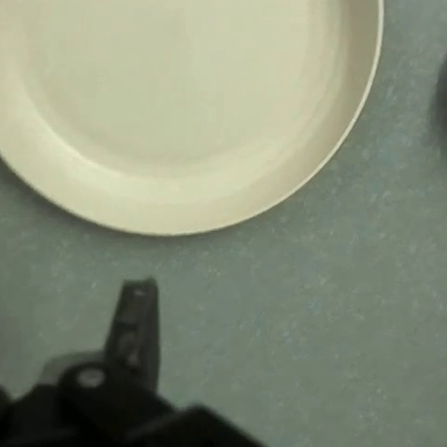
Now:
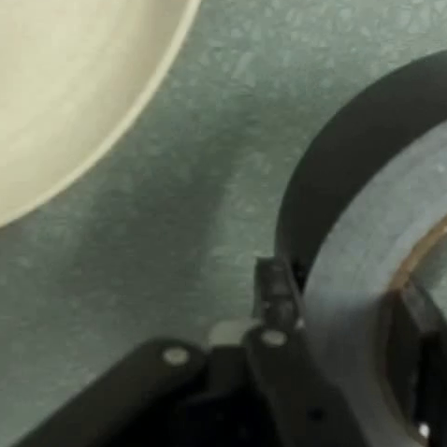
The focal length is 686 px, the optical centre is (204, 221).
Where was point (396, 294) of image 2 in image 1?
on the gripper
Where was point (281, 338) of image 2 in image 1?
on the gripper
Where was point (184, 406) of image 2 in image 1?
on the gripper
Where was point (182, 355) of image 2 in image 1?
on the gripper
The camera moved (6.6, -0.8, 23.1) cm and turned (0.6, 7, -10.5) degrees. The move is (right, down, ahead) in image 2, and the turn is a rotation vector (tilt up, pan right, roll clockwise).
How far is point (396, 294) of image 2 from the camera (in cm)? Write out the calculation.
Match in image 1: it moves with the camera, so can't triangulate
Depth by eye: about 15.1 cm
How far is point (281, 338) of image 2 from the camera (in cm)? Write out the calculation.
Match in image 1: it moves with the camera, so can't triangulate
Depth by eye: about 12.7 cm
